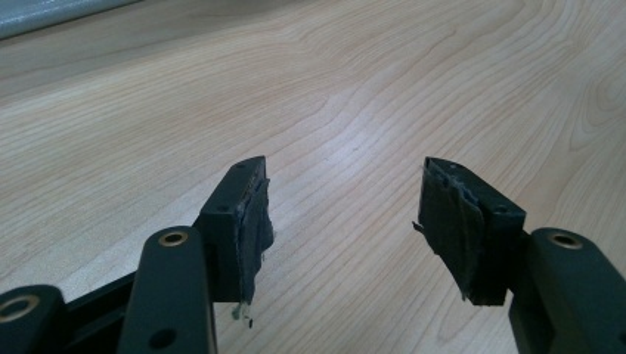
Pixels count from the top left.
### The point at (x=316, y=129) and the point at (x=564, y=185): which of them is farther from the lens?
A. the point at (x=564, y=185)
B. the point at (x=316, y=129)
A

### How much distance separates the camera from the point at (x=21, y=142)?
A. 29.4cm
B. 13.7cm
C. 9.4cm
D. 20.1cm
B

### How far apart, point to point, are the point at (x=510, y=162) and the point at (x=21, y=142)?
A. 15.5cm
B. 26.6cm
C. 9.0cm
D. 45.9cm
B

### Find the depth of the point at (x=154, y=171).
A. 43.5cm
B. 25.2cm
C. 14.6cm
C

### Does the point at (x=510, y=162) appear closer to the camera than the point at (x=415, y=248) in this picture?
A. No
B. Yes
A

### i need the depth for the point at (x=430, y=217)
A. 8.9cm
B. 19.4cm
C. 91.0cm
D. 42.0cm
A

